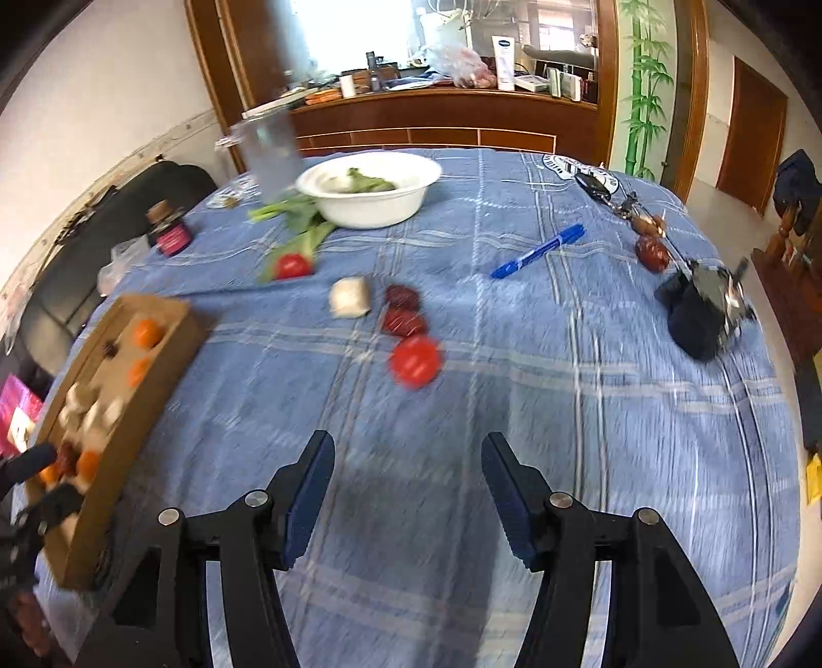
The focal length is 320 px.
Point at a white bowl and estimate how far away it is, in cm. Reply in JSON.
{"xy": [412, 172], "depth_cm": 31.7}
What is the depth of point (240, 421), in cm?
19.5
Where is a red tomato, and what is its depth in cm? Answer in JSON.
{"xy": [415, 360], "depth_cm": 18.3}
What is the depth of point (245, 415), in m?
0.20
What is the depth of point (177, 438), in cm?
19.1
